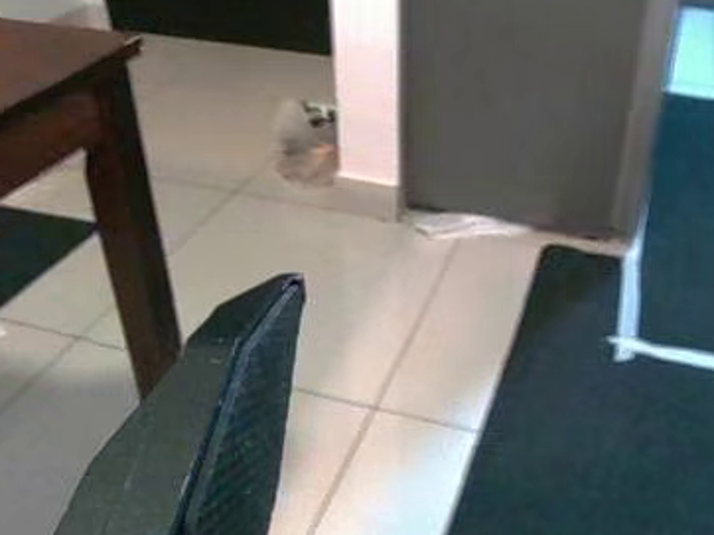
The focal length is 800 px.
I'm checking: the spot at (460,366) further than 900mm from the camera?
yes
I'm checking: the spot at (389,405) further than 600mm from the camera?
yes
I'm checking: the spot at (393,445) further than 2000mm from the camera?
no
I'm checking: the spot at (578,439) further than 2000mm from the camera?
no
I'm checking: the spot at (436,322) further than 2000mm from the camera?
no
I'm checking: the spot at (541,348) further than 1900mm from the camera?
no
